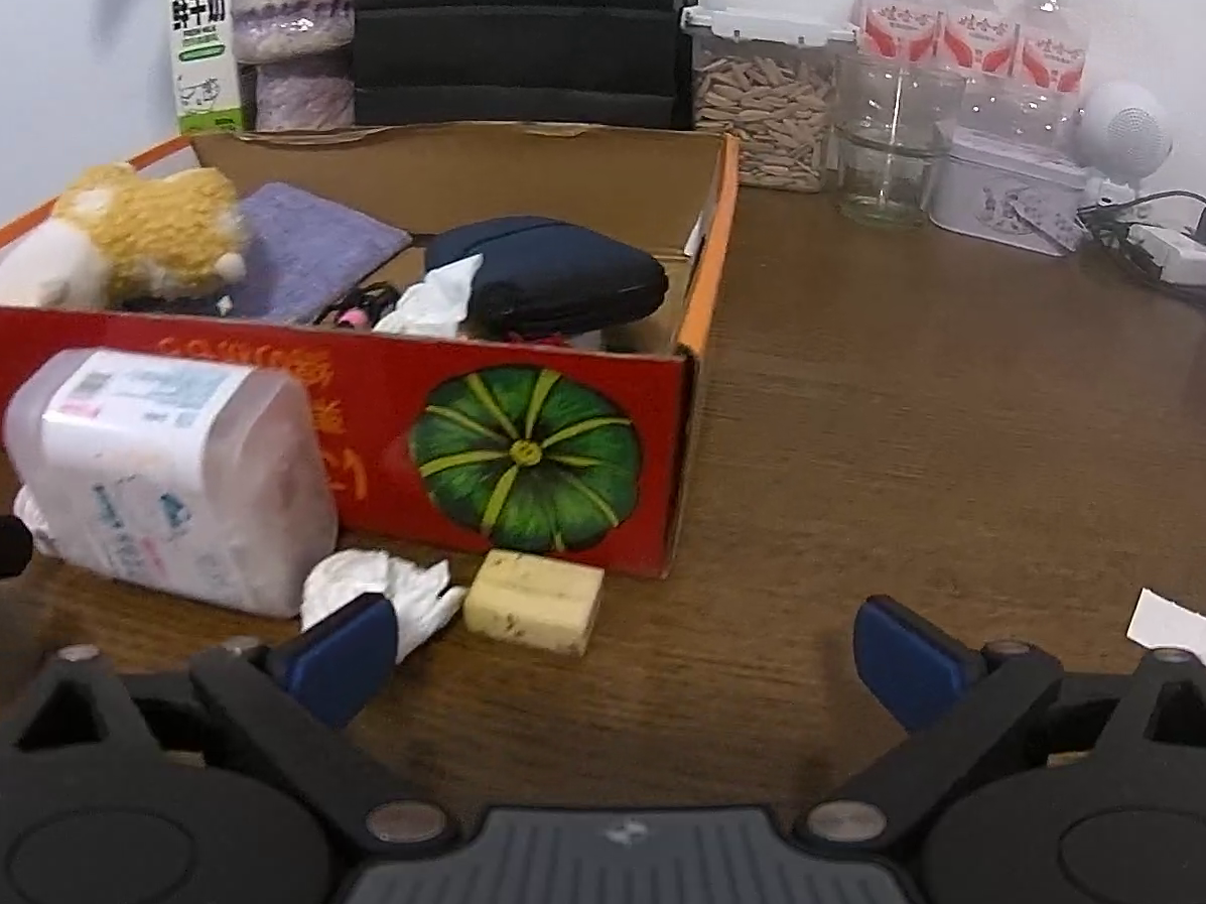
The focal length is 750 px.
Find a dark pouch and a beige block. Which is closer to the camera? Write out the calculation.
Dark pouch: pixel (559, 277), depth ≈ 25.8 cm
Beige block: pixel (534, 600), depth ≈ 18.2 cm
Depths: 18.2 < 25.8
Answer: beige block
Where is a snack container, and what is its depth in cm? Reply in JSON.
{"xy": [766, 111], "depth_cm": 48.5}
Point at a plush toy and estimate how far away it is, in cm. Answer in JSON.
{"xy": [146, 232], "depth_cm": 26.1}
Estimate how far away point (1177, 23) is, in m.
0.44
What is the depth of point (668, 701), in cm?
17.2
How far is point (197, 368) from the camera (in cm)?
16.5
